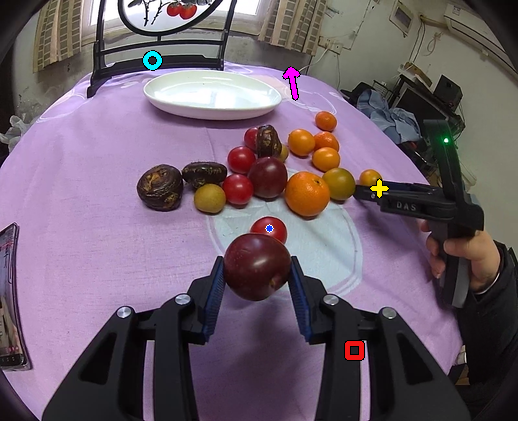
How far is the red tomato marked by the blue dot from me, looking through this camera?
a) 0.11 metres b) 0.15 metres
b
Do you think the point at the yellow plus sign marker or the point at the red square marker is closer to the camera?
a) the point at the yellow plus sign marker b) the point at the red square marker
b
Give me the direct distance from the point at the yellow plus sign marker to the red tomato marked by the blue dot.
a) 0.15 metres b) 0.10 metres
a
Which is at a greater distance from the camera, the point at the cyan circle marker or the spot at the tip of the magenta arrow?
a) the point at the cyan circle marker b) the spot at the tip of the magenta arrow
b
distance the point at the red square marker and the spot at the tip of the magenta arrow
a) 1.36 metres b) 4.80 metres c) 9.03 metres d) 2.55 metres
a
